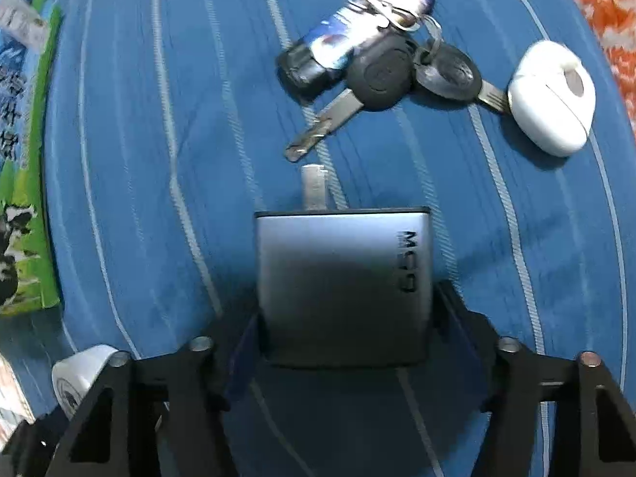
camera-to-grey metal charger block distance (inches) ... 3.7
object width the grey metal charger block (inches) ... 2.3
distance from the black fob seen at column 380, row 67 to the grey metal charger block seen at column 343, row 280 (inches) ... 3.4
